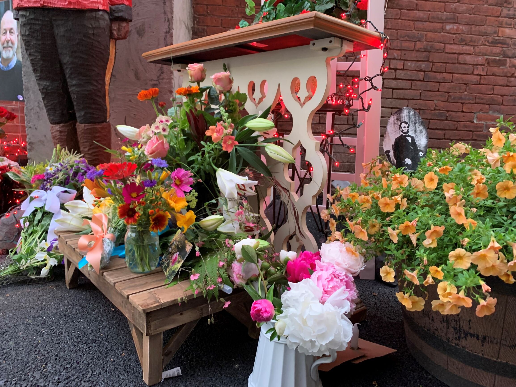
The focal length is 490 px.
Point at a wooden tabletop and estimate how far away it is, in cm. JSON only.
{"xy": [266, 38], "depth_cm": 150.8}
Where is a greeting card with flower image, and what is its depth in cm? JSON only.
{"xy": [175, 255], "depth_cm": 141.4}
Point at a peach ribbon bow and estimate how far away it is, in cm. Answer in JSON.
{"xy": [96, 239], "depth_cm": 146.4}
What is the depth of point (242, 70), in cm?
177.0
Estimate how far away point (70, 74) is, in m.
2.13
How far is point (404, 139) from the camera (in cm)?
179.7
